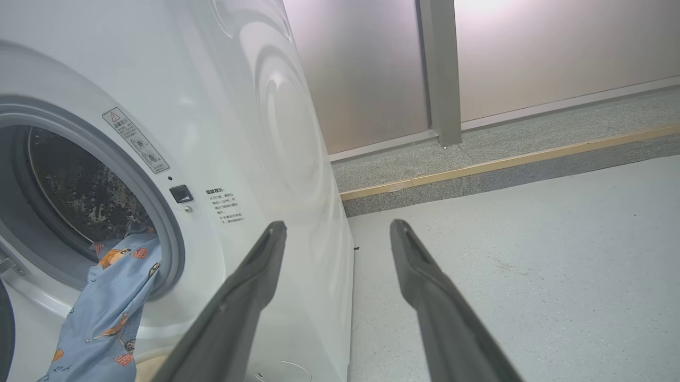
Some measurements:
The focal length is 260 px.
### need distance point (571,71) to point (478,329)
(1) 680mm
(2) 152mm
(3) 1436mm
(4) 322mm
3

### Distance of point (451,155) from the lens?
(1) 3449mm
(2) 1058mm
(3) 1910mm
2

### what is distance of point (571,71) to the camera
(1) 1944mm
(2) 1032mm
2

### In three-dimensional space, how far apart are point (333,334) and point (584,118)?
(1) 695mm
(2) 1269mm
2

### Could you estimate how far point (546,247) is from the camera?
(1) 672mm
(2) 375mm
1

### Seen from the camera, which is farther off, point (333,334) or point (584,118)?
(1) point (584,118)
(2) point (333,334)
1

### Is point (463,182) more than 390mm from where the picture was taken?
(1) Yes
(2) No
1

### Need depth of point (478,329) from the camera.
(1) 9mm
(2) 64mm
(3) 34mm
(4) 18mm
2

